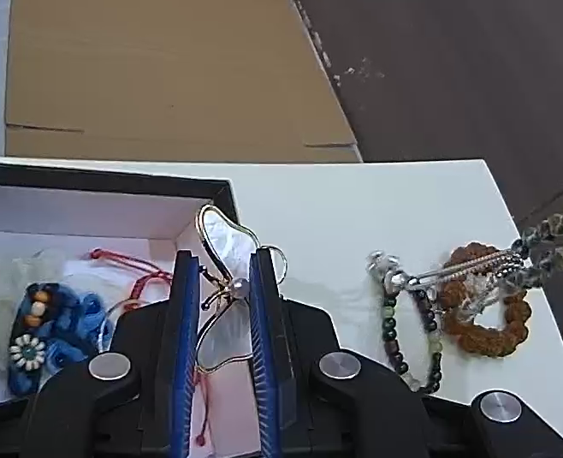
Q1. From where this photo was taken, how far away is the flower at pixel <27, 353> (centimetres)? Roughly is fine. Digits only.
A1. 19

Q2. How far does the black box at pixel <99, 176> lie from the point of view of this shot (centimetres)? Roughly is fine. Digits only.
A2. 20

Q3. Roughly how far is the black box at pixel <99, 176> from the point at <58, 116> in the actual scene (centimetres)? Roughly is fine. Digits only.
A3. 67

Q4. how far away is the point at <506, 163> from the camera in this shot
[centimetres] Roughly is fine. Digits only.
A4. 83

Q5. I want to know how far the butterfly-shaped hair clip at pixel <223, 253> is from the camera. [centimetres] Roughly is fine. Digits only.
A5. 15

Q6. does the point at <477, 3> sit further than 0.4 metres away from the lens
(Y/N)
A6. Y

